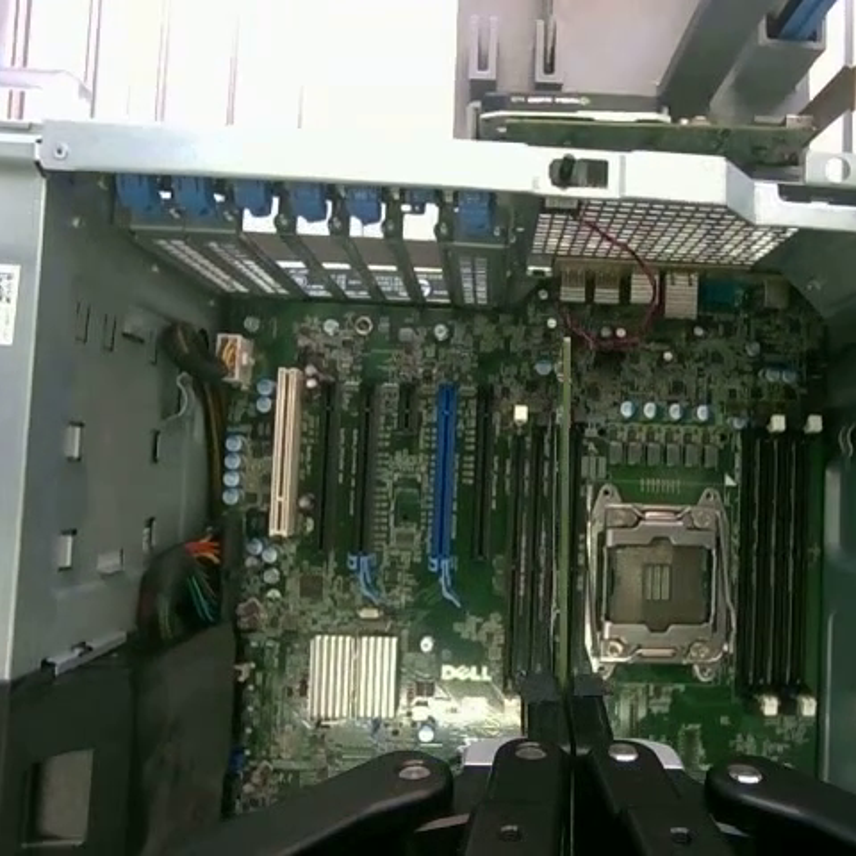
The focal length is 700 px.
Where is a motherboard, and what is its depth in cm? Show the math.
Pixel: (510, 428)
Edges: (246, 546), (818, 525)
Apparent span = sqrt((818 - 246)^2 + (546 - 525)^2) = 572 px
Actual span: about 30.5 cm
Distance from the camera = focal length * actual span / apparent span = 700 * 30.5 / 572 = 37.3 cm
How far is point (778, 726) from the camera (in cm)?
37.7
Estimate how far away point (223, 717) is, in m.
0.329
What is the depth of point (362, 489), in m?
0.364
